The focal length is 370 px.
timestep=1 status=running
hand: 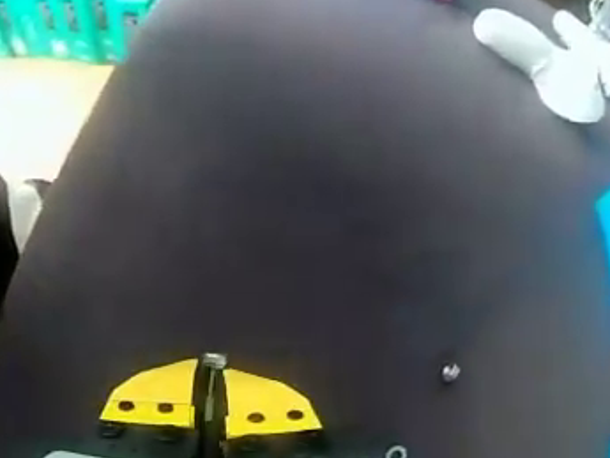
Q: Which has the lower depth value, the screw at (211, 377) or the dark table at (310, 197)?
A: Looking at the screw at (211, 377) and the dark table at (310, 197), the camera sits closer to the screw.
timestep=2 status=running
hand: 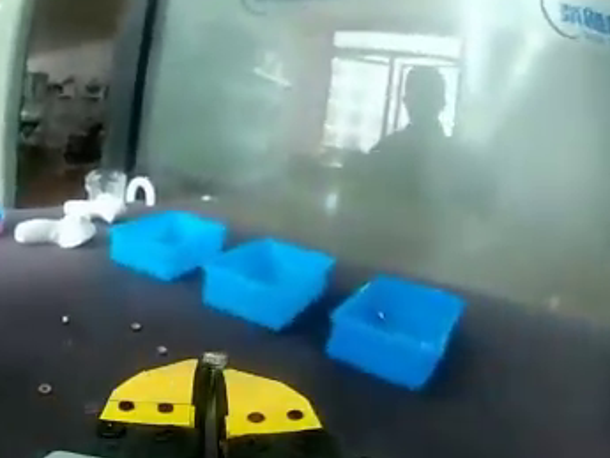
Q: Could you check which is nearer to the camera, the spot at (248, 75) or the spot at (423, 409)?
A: In the depth comparison of the spot at (248, 75) and the spot at (423, 409), the closer one is the spot at (423, 409).
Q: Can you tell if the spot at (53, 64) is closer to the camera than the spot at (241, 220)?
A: nope
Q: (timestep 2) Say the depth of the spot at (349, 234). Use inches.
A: The depth of the spot at (349, 234) is 29.1 in.
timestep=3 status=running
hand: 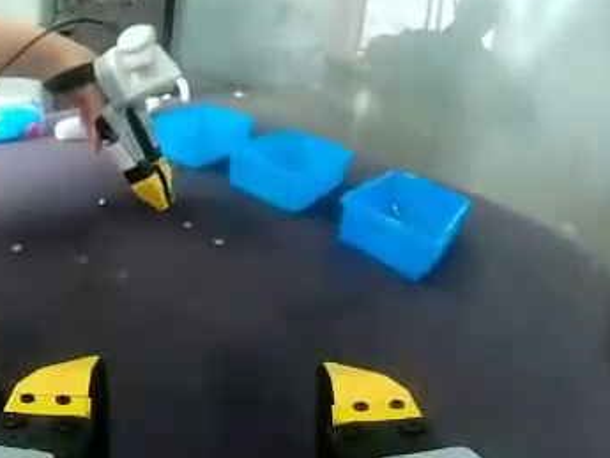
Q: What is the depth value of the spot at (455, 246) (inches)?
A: The spot at (455, 246) has a depth from the camera of 18.3 in.
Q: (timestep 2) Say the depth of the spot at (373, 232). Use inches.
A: The photo places the spot at (373, 232) at a depth of 28.2 in.
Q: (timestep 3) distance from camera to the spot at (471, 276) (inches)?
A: The spot at (471, 276) has a depth from the camera of 16.2 in.
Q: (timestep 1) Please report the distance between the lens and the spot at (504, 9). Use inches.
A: Measured from the camera, the spot at (504, 9) is 12.1 in away.
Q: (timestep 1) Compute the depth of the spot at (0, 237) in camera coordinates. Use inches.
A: The distance between the lens and the spot at (0, 237) is 8.9 in.
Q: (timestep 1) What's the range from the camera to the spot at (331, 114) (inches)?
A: The distance from the camera to the spot at (331, 114) is 7.4 in.
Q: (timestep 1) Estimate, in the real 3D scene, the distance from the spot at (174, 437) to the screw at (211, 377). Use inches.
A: The distance from the spot at (174, 437) to the screw at (211, 377) is 1.5 in.
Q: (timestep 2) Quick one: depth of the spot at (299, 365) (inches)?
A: The camera is separated from the spot at (299, 365) by 14.0 in.
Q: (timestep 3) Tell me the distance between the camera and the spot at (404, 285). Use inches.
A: The depth at the spot at (404, 285) is 14.7 in.
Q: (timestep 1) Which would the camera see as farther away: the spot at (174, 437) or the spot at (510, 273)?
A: Between the spot at (174, 437) and the spot at (510, 273), the greater distance from the camera belongs to the spot at (510, 273).
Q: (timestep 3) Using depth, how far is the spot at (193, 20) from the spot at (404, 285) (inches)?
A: Measured point to point, the spot at (193, 20) and the spot at (404, 285) are 34.1 in apart.
